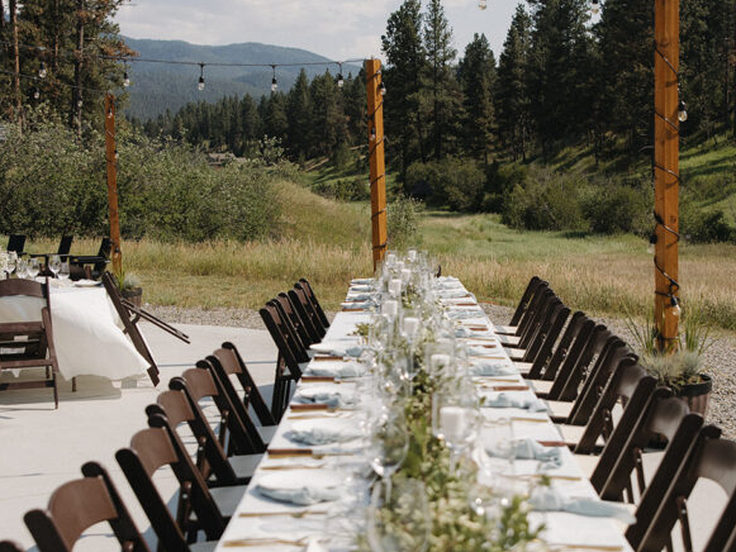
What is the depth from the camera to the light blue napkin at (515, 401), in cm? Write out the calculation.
Opposite edges: (481, 397), (545, 403)
True size parallel to the image plane ≈ 27.1 cm
Apparent size = √((545 − 481)² + (403 − 397)²) = 64 px
Focal length ≈ 910 px
Distance from the camera = focal length × true size ÷ apparent size = 910 × 27.1 ÷ 64 = 385.3 cm
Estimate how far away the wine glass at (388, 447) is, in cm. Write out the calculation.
Opposite edges: (394, 407), (389, 478)
True size parallel to the image plane ≈ 19.3 cm
Apparent size = √((394 − 389)² + (478 − 407)²) = 71 px
Distance from the camera = focal length × true size ÷ apparent size = 910 × 19.3 ÷ 71 = 247.4 cm
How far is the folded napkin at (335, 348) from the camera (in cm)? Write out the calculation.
Opposite edges: (309, 347), (364, 350)
True size parallel to the image plane ≈ 30.9 cm
Apparent size = √((364 − 309)² + (350 − 347)²) = 55 px
Distance from the camera = focal length × true size ÷ apparent size = 910 × 30.9 ÷ 55 = 511.3 cm
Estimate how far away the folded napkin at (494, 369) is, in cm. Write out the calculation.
Opposite edges: (469, 368), (515, 369)
True size parallel to the image plane ≈ 23.4 cm
Apparent size = √((515 − 469)² + (369 − 368)²) = 46 px
Distance from the camera = focal length × true size ÷ apparent size = 910 × 23.4 ÷ 46 = 462.9 cm
